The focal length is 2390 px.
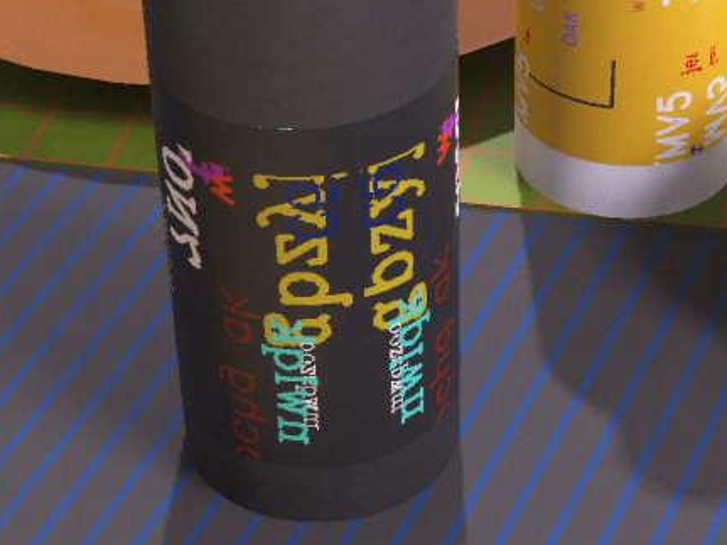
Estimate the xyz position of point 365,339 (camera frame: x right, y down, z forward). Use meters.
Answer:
(0.000, 0.013, 0.458)

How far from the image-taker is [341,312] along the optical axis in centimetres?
45.2

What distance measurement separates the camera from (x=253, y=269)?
447mm

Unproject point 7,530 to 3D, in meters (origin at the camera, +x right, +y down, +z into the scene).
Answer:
(-0.072, 0.053, 0.486)

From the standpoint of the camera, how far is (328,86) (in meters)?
0.421

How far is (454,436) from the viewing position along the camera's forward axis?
1.633 ft

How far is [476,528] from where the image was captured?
1.582 ft

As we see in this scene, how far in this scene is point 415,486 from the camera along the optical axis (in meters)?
0.489

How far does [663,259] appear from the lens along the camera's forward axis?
550 mm

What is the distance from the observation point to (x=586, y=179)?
55.7cm

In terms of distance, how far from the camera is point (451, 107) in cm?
44.6
